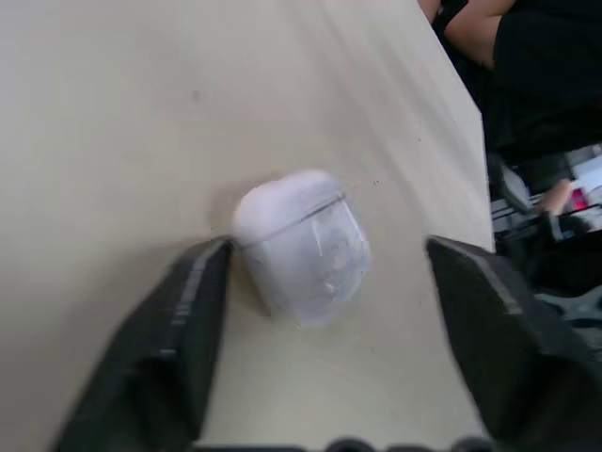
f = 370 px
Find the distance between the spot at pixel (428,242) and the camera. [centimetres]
10.3 cm
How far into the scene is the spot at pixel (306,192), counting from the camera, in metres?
0.106 m
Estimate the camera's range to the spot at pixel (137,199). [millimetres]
86 mm
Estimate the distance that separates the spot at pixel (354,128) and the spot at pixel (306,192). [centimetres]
9.5 cm
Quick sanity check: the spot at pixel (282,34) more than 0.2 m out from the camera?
no
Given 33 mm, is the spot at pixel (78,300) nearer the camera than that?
no
